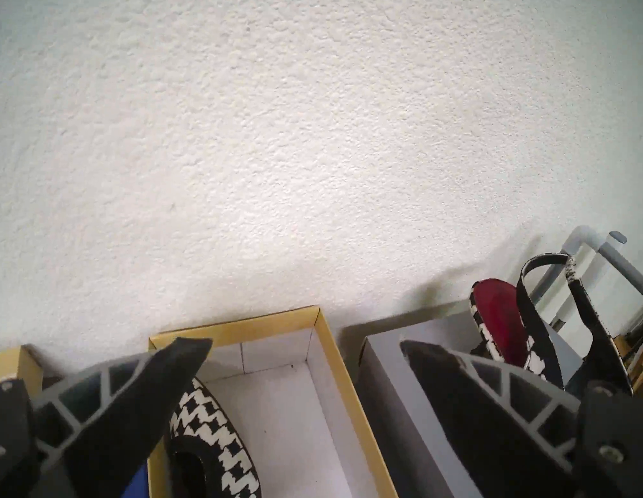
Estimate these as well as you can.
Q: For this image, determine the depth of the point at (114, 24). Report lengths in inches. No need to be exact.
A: 5 in
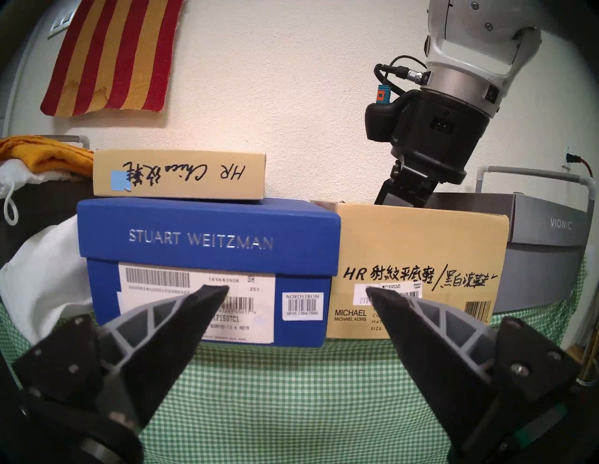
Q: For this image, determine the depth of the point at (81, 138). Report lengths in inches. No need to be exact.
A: 15 in
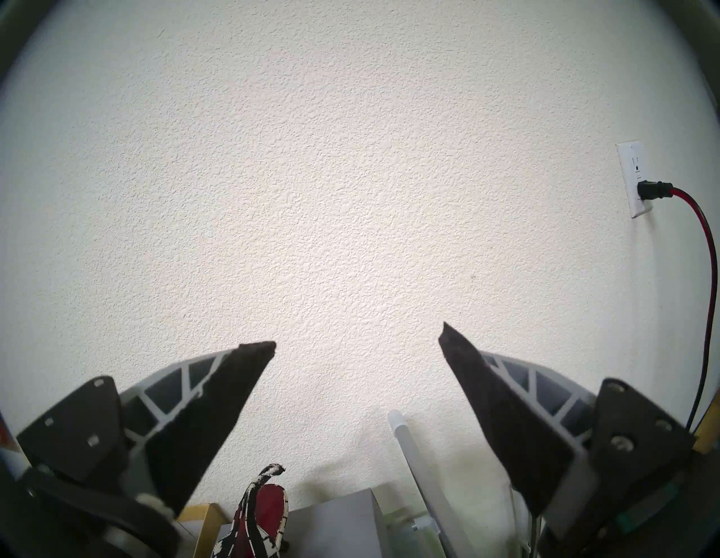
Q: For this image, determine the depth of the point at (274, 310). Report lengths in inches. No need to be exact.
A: 11 in
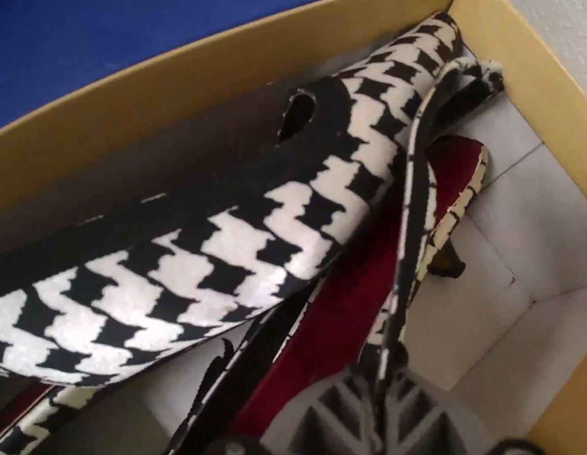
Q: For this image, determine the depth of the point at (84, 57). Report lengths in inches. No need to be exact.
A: 4 in
